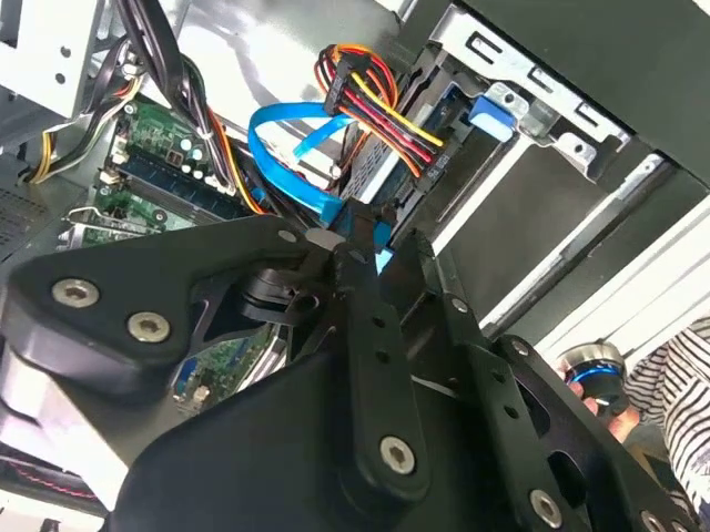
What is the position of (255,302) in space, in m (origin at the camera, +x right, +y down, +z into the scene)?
(-0.023, 0.009, 0.103)

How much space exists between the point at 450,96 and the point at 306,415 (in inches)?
5.63

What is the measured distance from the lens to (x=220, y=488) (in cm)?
5.6

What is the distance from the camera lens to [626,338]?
442 millimetres

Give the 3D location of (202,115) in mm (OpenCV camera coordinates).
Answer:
(-84, -83, 246)

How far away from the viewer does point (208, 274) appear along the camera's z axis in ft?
0.282

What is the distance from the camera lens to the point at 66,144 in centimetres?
32.2

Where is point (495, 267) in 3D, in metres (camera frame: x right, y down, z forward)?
(0.082, 0.002, 0.254)

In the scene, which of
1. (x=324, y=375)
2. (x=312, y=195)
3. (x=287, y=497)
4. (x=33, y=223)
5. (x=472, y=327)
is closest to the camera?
(x=287, y=497)

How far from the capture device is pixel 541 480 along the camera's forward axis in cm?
7.2

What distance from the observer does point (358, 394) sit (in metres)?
0.070

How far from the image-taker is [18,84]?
15.5cm

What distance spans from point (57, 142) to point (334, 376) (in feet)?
1.120

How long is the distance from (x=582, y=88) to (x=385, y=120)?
0.225 feet

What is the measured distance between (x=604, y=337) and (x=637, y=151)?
340 millimetres

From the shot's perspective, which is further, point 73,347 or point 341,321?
point 341,321

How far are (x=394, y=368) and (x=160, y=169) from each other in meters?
0.292

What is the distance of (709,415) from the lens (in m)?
0.522

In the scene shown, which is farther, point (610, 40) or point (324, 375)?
point (610, 40)

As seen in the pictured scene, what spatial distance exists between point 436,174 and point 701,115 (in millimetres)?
91

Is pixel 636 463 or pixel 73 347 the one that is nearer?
pixel 73 347

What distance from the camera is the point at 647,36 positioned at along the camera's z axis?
0.134 meters

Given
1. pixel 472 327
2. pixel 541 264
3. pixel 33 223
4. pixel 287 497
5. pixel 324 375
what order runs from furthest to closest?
1. pixel 33 223
2. pixel 541 264
3. pixel 472 327
4. pixel 324 375
5. pixel 287 497
